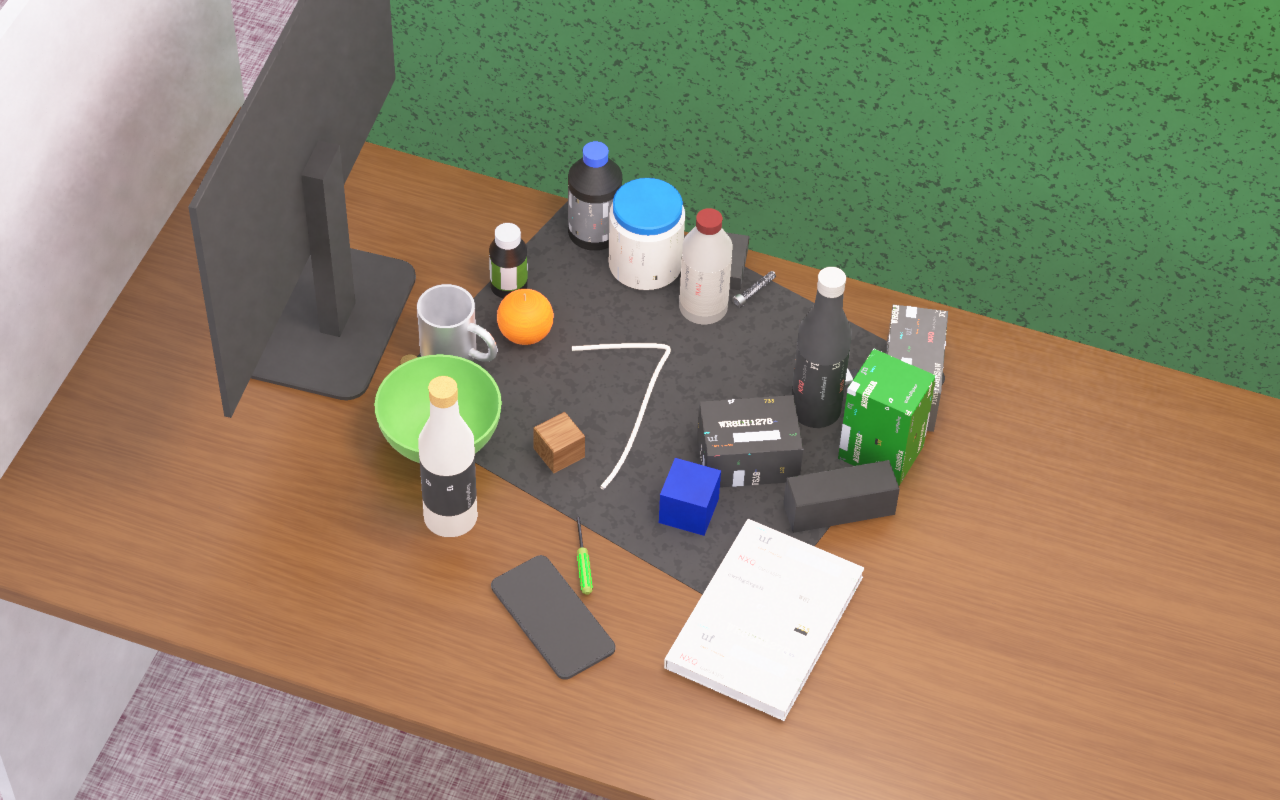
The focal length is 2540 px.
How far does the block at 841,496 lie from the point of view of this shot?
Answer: 9.2 feet.
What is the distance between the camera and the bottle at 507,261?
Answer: Estimated at 9.8 feet.
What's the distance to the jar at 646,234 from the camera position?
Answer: It's 9.8 feet away.
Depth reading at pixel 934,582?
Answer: Approximately 9.2 feet.
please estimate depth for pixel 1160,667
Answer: I'd say 9.0 feet.
